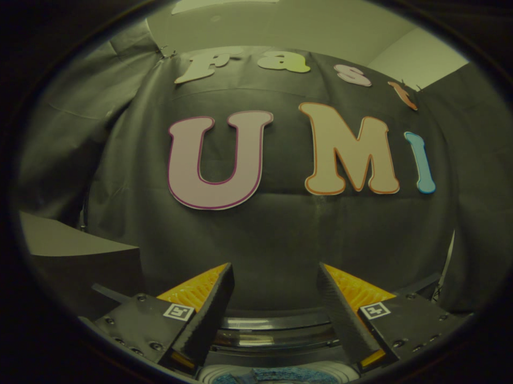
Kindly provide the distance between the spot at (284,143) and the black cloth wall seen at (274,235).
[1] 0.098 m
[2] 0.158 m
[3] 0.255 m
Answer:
3
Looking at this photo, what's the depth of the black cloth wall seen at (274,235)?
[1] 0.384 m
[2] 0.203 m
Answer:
1
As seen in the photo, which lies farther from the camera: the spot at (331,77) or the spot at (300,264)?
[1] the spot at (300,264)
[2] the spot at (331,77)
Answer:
2
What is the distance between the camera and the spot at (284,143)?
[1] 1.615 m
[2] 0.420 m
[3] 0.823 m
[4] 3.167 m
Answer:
2
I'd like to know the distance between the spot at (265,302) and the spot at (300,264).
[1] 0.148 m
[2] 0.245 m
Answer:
1
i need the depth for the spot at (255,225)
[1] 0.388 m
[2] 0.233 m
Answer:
1
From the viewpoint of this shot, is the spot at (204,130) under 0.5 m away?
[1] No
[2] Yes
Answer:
2
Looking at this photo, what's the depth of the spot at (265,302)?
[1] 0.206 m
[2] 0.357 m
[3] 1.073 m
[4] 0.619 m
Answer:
2
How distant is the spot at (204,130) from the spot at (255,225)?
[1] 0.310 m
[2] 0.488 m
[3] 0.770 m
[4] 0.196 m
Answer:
1
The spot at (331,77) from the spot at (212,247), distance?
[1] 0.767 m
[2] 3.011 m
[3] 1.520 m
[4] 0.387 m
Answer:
1
